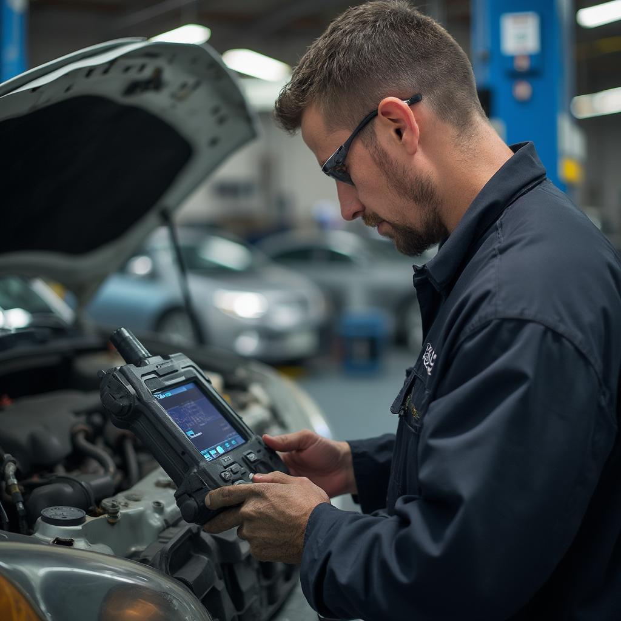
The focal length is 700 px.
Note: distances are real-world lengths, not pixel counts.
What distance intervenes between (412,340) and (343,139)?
6652mm

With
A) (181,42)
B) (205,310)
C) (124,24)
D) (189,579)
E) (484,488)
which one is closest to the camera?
(484,488)

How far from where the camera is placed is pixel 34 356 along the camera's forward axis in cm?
253

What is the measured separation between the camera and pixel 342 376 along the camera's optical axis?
6906mm

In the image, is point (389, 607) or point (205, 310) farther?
point (205, 310)

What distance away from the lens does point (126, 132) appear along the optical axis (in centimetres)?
232

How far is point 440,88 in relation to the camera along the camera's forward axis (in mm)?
1265

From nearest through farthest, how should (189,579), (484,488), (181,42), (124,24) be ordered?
(484,488), (189,579), (181,42), (124,24)

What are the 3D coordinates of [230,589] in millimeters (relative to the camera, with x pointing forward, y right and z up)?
(1736, -198, -690)

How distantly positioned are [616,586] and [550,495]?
9.9 inches

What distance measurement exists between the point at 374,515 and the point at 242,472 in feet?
0.93

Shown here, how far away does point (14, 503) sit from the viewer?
1.58 metres

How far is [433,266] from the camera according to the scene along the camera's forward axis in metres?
1.24

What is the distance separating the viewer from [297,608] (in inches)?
74.3

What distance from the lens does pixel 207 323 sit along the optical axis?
6.39 metres

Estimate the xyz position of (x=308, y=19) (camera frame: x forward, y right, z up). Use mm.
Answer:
(13711, -30, 5683)

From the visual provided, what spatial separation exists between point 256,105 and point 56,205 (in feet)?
36.1

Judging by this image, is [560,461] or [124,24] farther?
[124,24]

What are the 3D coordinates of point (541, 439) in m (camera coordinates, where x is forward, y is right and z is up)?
(0.97, 0.32, -0.18)

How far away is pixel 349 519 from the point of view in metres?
1.15

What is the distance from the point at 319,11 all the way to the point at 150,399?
12827 millimetres

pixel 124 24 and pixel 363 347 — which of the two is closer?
pixel 363 347

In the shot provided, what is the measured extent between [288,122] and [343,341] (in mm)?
5780
